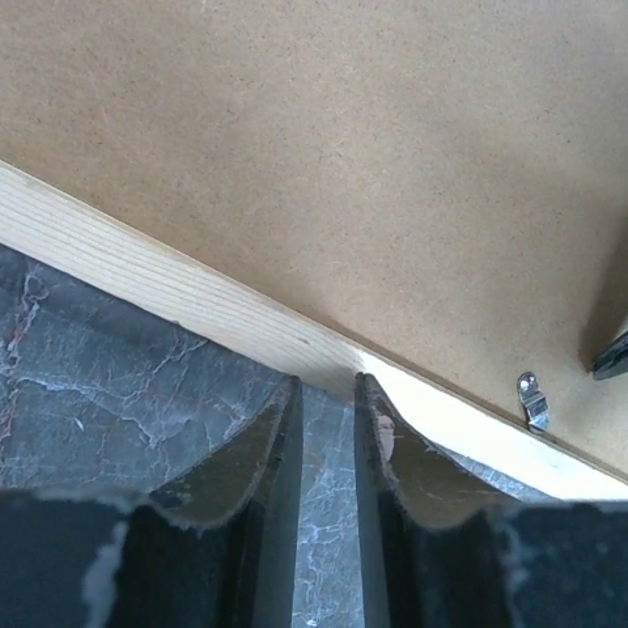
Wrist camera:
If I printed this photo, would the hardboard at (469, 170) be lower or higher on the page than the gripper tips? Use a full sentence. The hardboard at (469, 170) is higher in the photo.
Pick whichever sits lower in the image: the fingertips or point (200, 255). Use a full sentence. In the image, the fingertips appear lower than point (200, 255).
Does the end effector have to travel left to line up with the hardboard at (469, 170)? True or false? False
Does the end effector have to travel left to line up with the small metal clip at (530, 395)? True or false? False
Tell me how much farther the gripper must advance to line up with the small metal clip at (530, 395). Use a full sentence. In the pointing direction, the distance still to close between the jaws and the small metal clip at (530, 395) is 1.4 centimetres.
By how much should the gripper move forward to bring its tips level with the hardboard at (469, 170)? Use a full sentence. Measured along the approach axis, the fingertips are short of the hardboard at (469, 170) by 4.9 centimetres.
